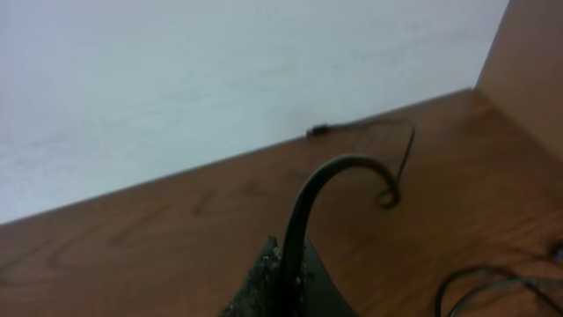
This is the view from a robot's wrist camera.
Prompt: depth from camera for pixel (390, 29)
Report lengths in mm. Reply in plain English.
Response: It's roughly 420 mm from the lens.

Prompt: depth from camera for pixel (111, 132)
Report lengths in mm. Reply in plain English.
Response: It's roughly 429 mm from the lens.

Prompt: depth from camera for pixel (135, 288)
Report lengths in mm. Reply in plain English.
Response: It's roughly 402 mm from the lens.

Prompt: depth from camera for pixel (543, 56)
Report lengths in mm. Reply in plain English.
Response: It's roughly 401 mm from the lens.

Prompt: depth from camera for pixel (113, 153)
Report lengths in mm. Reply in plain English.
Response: It's roughly 458 mm from the lens.

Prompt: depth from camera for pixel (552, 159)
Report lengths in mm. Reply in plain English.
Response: It's roughly 432 mm from the lens.

